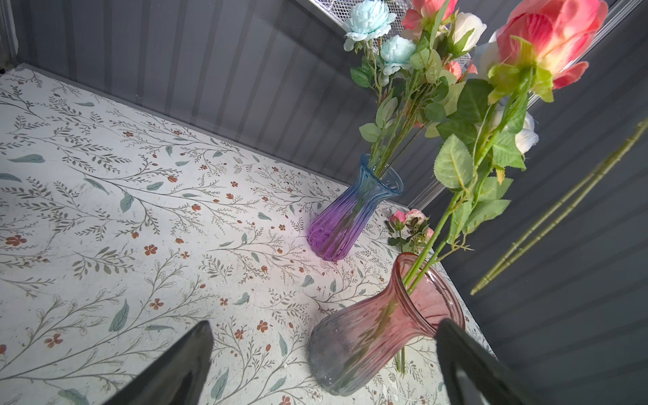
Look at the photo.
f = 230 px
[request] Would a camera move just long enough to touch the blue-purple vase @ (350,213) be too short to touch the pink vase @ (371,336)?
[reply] No
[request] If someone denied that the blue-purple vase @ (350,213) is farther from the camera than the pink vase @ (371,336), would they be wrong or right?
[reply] Wrong
